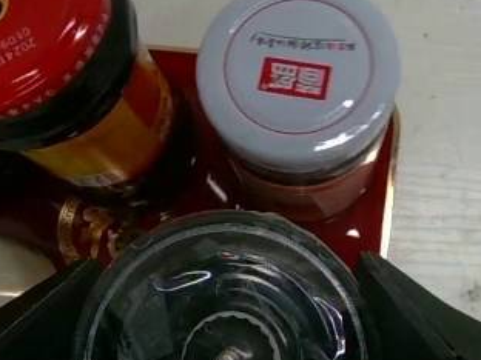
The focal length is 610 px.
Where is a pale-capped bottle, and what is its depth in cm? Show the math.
Pixel: (296, 79)
Edge pixels: (220, 137), (398, 49)
Apparent size = √((398 - 220)² + (137 - 49)²) = 199 px
Actual size ≈ 5.8 cm
Depth = focal length · actual size / apparent size = 610 · 5.8 / 199 = 17.8 cm
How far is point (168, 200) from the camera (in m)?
0.270
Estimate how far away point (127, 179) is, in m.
0.231
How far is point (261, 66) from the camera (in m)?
0.180
